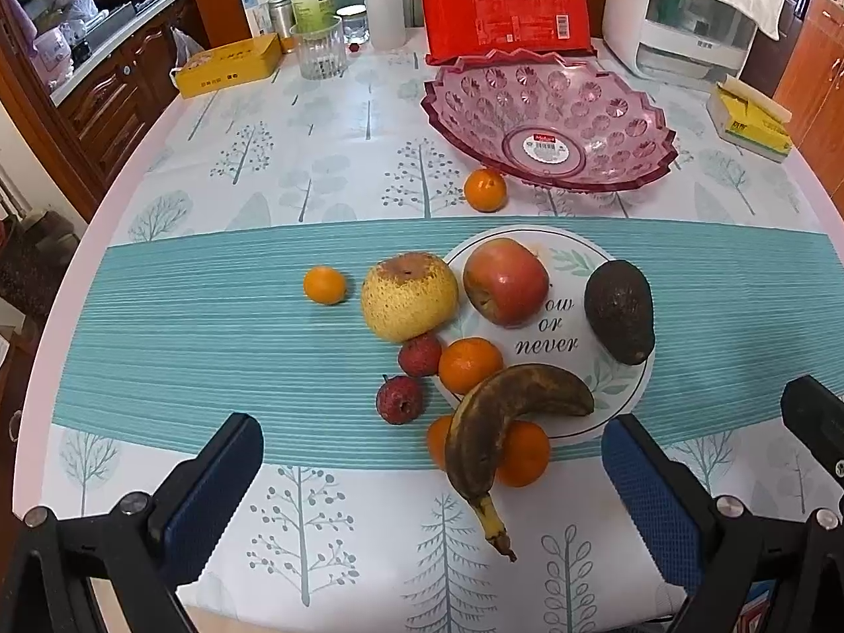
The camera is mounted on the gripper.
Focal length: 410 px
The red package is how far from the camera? about 48.6 centimeters
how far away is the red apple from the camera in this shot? about 28.3 centimeters
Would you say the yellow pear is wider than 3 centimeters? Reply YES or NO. YES
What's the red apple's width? about 6.5 centimeters
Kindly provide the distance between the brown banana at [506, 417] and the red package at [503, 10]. about 56.8 centimeters
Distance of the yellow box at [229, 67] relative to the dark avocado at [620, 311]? about 67.7 centimeters
